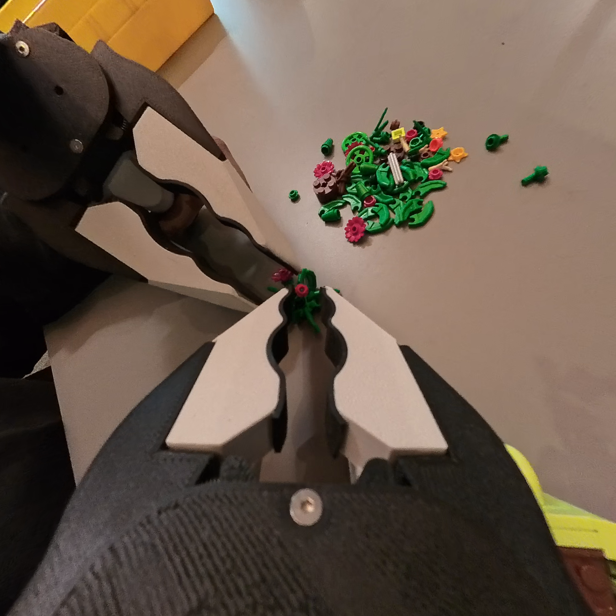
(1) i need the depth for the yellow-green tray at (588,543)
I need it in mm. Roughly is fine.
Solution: 68 mm.
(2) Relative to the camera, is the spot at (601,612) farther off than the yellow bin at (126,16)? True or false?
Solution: False.
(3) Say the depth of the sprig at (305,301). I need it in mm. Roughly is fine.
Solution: 156 mm.
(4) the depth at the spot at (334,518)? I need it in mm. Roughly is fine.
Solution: 48 mm.
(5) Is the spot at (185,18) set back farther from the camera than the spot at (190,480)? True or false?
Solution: True.
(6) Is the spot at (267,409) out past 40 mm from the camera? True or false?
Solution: True.
